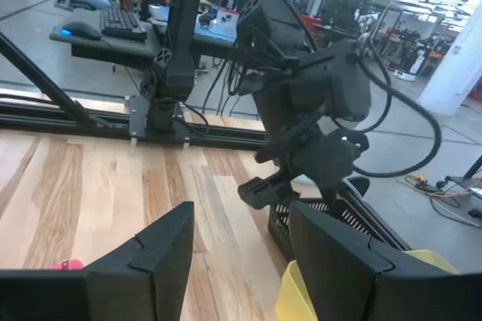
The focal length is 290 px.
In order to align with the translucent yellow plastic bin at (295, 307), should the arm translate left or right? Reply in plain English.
To center on the translucent yellow plastic bin at (295, 307), the arm must translate right.
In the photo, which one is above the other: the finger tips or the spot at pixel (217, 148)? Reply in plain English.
The spot at pixel (217, 148) appears above the finger tips in the photo.
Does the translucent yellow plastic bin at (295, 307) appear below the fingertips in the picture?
Yes.
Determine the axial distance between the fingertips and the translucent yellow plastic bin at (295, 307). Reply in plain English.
Moving straight along its axis, the tool tip reaches the level of the translucent yellow plastic bin at (295, 307) after 5.3 in.
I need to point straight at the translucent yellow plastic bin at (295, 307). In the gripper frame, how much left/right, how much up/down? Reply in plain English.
In the gripper's own frame, pointing the fingers straight at the translucent yellow plastic bin at (295, 307) calls for a shift of 2.8 in to the right and 7.6 in down.
